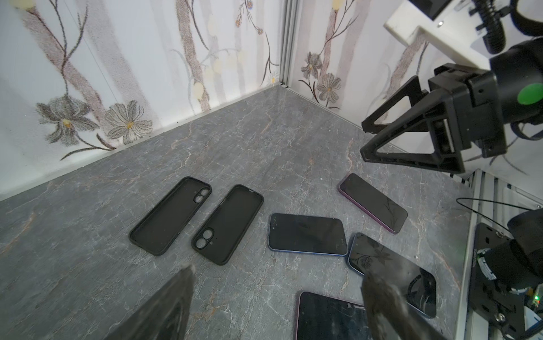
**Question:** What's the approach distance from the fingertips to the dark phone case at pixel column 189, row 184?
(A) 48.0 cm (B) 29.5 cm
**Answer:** (B) 29.5 cm

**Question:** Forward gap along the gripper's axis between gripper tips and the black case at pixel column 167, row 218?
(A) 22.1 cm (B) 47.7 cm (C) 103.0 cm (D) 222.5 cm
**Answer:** (A) 22.1 cm

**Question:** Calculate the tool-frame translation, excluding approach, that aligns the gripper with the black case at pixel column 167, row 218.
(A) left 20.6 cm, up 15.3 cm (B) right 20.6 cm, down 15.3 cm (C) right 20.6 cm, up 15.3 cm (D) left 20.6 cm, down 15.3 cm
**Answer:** (D) left 20.6 cm, down 15.3 cm

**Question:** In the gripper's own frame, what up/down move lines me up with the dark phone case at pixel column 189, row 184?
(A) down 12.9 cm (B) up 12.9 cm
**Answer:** (A) down 12.9 cm

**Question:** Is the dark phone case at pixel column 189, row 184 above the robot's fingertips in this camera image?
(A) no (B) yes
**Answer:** (B) yes

